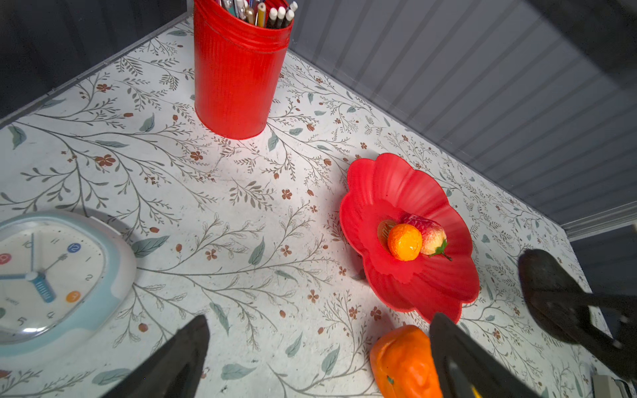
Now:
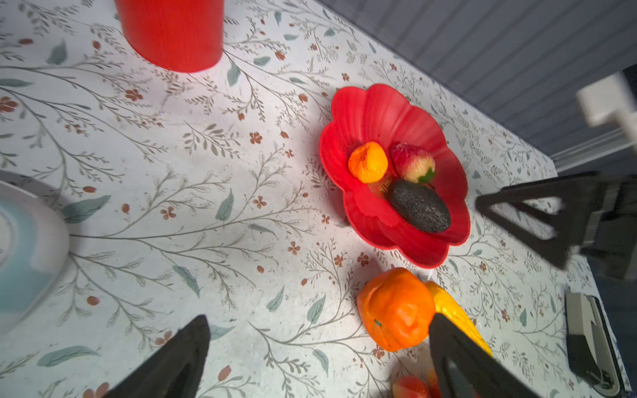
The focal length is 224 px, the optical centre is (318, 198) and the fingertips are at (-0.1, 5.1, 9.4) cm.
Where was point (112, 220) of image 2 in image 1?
[167, 257]
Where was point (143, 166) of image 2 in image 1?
[196, 213]
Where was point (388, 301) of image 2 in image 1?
[400, 358]
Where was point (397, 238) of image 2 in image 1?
[409, 295]
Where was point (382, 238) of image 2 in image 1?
[396, 297]
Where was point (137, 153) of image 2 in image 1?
[193, 202]
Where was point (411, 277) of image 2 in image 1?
[423, 336]
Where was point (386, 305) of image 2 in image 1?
[398, 362]
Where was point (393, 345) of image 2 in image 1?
out of view
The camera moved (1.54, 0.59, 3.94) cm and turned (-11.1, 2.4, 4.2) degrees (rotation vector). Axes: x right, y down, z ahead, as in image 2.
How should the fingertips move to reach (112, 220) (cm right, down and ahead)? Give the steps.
Match in image 1: (167, 257)
Lens distortion: small
Corrected for the turn = (167, 257) rotated by (11.1, -2.4, -4.2) degrees = (162, 224)
Disparity in x = 162 - 112 = 50 px
Pixels from centre = 162 - 318 = -156 px
Depth = (focal length * move right - pixels from centre * move ahead) / disparity = (224 * 1.54 - (-156) * 3.94) / 50 = (344.96 - (-614.64)) / 50 = 959.6 / 50 = 19.2 cm
Right of the camera ~ -17.8 cm
Down from the camera ~ 1.7 cm
Offset = (right, down, depth) - fingertips = (-17.8, 1.7, 19.2) - (-0.1, 5.1, 9.4) = (-17.7, -3.4, 9.8) cm
Would the fingertips close on that exact spot? no
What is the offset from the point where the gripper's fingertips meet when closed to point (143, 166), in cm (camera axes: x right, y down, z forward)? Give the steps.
Match in image 1: (196, 213)
Lens distortion: small
Corrected for the turn = (196, 213) rotated by (11.1, -2.4, -4.2) degrees = (183, 179)
Disparity in x = 183 - 143 = 40 px
Pixels from centre = 183 - 318 = -135 px
Depth = (focal length * move right - pixels from centre * move ahead) / disparity = (224 * 1.54 - (-135) * 3.94) / 40 = (344.96 - (-531.9)) / 40 = 876.86 / 40 = 21.9 cm
Right of the camera ~ -17.2 cm
Down from the camera ~ -3.0 cm
Offset = (right, down, depth) - fingertips = (-17.2, -3.0, 21.9) - (-0.1, 5.1, 9.4) = (-17.1, -8.1, 12.5) cm
Would the fingertips close on that exact spot? no
